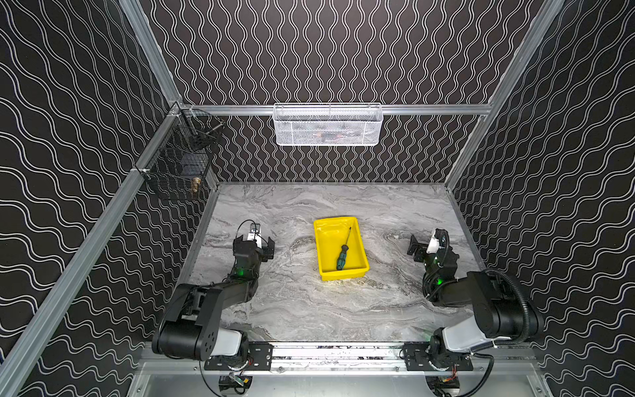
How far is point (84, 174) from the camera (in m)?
0.57
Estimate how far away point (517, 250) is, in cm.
81.9
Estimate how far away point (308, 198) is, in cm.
117.7
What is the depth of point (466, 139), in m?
1.07
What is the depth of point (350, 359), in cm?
76.8
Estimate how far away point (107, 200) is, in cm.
63.5
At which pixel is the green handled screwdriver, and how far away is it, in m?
(341, 262), 0.927 m
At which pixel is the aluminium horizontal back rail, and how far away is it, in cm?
(184, 110), 92.7 cm
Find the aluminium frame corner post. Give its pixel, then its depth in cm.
(530, 35), 76.2 cm
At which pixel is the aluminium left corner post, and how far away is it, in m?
(139, 22), 0.722 m
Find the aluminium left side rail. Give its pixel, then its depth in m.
(120, 215), 0.638 m
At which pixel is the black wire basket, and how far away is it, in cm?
(181, 161), 93.0 cm
